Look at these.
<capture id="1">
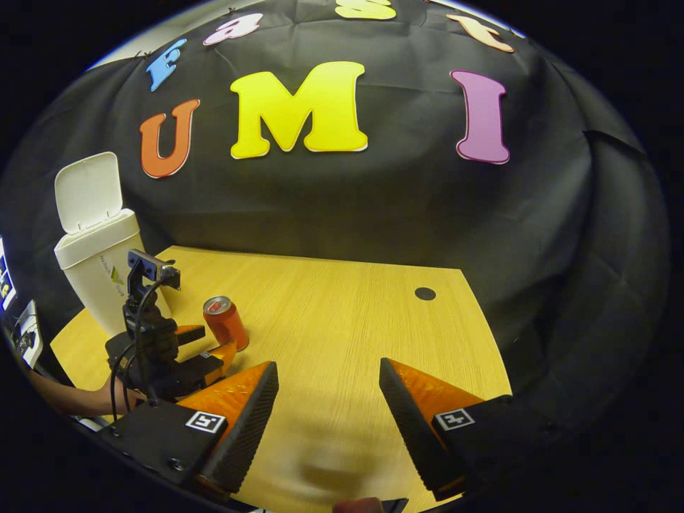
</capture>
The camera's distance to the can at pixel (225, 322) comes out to 32.3 cm.
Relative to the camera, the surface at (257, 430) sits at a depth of 7.7 cm.
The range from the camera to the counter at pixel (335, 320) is 45.6 cm.
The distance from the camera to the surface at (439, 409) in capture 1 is 7.6 cm.
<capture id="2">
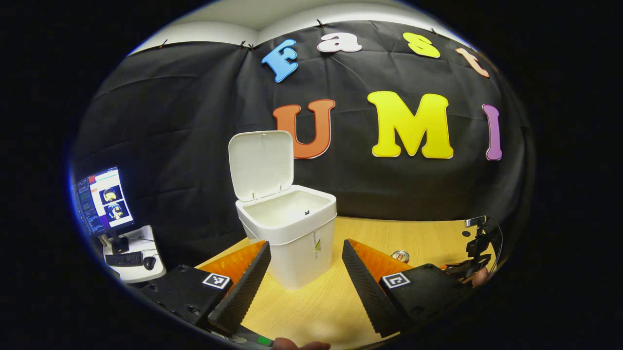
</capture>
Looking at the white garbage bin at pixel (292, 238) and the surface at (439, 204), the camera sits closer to the white garbage bin at pixel (292, 238).
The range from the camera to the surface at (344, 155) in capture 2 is 60.6 cm.
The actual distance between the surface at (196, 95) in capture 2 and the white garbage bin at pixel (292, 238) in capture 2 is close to 90.5 cm.
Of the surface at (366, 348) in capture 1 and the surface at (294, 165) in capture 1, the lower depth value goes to the surface at (366, 348) in capture 1.
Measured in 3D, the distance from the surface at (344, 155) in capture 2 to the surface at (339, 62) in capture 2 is 50.0 cm.
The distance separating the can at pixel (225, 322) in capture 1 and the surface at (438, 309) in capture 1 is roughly 45.0 cm.
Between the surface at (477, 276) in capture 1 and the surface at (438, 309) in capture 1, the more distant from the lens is the surface at (477, 276) in capture 1.
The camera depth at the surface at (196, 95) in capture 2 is 55.1 cm.
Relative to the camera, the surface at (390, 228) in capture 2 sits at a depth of 56.7 cm.
